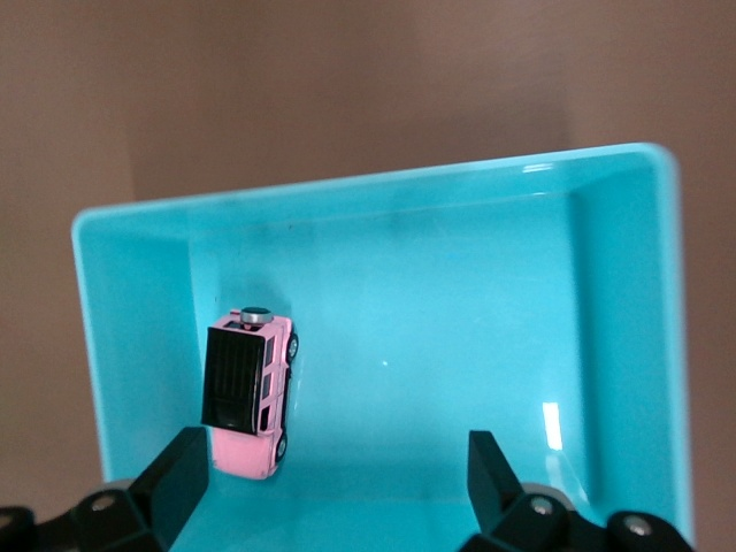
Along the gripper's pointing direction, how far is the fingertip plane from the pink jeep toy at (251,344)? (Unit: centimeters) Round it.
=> 12 centimeters.
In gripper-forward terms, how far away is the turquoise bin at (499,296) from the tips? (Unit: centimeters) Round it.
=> 13 centimeters.
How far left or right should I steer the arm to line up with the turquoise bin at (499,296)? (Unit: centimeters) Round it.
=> Right by 10 centimeters.
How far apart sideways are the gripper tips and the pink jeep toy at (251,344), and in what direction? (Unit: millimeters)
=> Left by 63 millimeters.
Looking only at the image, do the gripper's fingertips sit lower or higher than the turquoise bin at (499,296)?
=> Lower.
